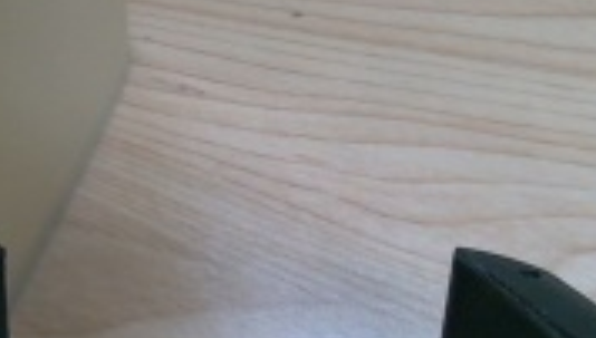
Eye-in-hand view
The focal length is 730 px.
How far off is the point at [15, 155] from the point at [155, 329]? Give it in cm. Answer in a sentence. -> The estimated distance from the point at [15, 155] to the point at [155, 329] is 4.6 centimetres.
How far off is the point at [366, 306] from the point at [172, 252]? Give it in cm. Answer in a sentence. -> The estimated distance from the point at [366, 306] to the point at [172, 252] is 3.7 centimetres.
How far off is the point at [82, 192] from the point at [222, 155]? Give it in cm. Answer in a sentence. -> The estimated distance from the point at [82, 192] to the point at [222, 155] is 3.0 centimetres.
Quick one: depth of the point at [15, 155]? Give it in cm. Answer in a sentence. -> The camera is separated from the point at [15, 155] by 13.9 centimetres.
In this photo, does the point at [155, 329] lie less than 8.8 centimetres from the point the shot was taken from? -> no
